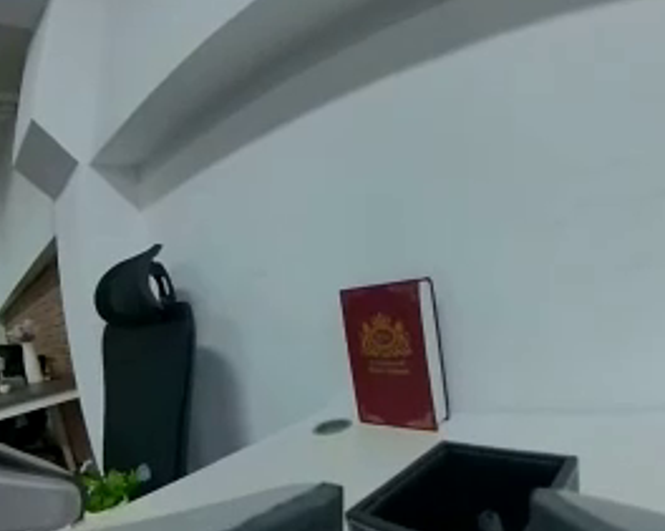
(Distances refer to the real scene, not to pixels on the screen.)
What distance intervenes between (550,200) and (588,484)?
35.4 centimetres

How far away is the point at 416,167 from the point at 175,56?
57.9cm

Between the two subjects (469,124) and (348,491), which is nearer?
(348,491)

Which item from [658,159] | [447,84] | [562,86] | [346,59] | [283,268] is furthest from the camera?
[283,268]

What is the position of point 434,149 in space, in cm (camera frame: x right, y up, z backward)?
(14.9, 17.9, -55.6)

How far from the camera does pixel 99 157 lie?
3.630ft

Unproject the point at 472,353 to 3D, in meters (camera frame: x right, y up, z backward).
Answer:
(0.205, -0.132, -0.528)

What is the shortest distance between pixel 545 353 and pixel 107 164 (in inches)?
51.12

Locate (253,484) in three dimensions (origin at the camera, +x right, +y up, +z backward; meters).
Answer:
(-0.112, -0.272, -0.448)

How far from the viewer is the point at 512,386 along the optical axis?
1.598 ft

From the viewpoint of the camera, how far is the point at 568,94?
1.386ft

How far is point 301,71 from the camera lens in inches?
28.98

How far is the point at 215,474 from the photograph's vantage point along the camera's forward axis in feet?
1.635

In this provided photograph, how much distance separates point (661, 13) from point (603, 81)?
0.129 metres

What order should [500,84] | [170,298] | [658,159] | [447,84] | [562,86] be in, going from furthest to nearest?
1. [170,298]
2. [447,84]
3. [500,84]
4. [562,86]
5. [658,159]

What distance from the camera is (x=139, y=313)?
895mm

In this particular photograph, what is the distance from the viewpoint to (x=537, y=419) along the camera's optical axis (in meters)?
0.439

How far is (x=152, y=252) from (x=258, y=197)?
0.280 meters

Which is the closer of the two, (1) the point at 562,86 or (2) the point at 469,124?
(1) the point at 562,86

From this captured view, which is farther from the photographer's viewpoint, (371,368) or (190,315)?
(190,315)

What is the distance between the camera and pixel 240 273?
879 millimetres

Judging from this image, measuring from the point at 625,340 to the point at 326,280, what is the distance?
1.662 ft

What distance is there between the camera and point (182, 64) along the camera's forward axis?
2.462ft
